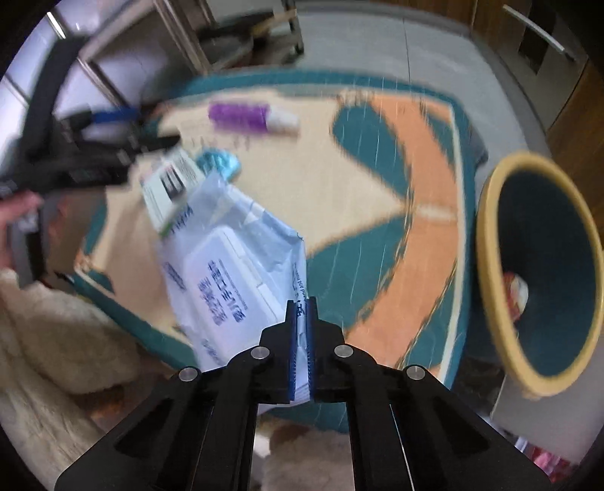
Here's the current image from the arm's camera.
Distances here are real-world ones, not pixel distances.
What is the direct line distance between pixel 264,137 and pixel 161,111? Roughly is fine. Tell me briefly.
The distance separating pixel 264,137 and pixel 161,111 is roughly 26 cm.

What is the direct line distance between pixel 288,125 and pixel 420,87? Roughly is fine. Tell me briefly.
The distance separating pixel 288,125 and pixel 420,87 is roughly 20 cm.

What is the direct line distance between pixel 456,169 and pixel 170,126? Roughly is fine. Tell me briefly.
The distance separating pixel 456,169 and pixel 170,126 is roughly 40 cm.

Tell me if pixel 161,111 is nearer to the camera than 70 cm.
yes

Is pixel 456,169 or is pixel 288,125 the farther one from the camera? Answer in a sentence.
Measured from the camera, the farther of pixel 456,169 and pixel 288,125 is pixel 288,125.

